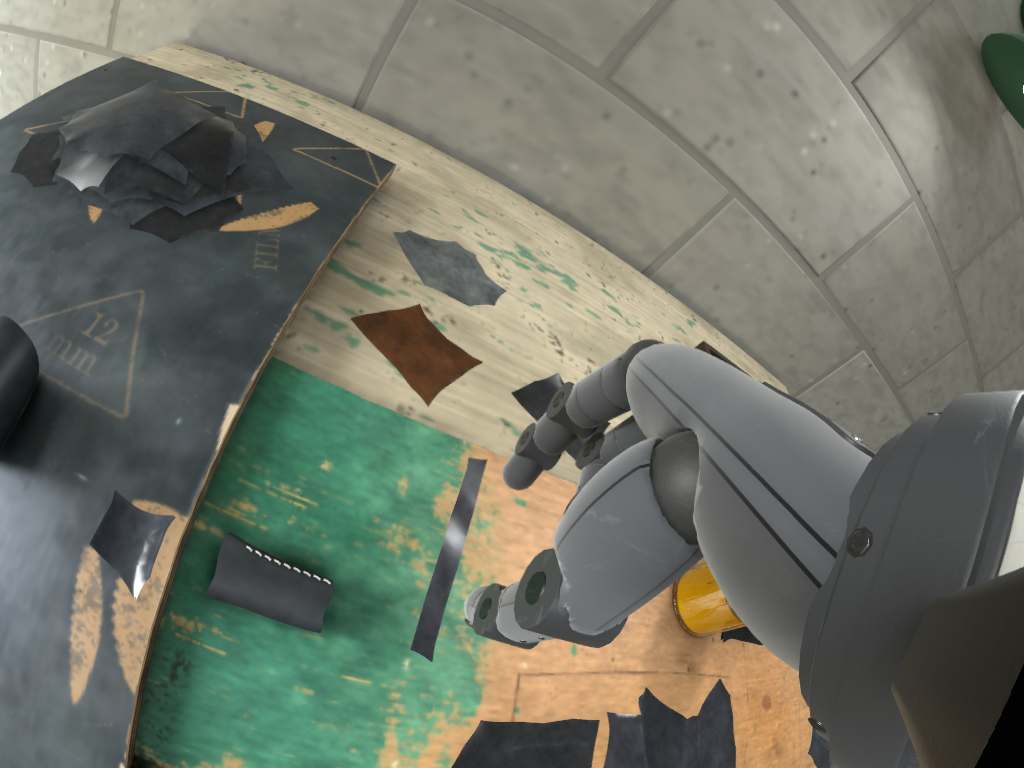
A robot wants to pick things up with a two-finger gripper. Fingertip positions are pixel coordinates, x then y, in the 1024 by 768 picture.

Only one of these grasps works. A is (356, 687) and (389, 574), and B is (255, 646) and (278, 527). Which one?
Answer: B

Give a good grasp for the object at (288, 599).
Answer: [[259, 642], [283, 538]]

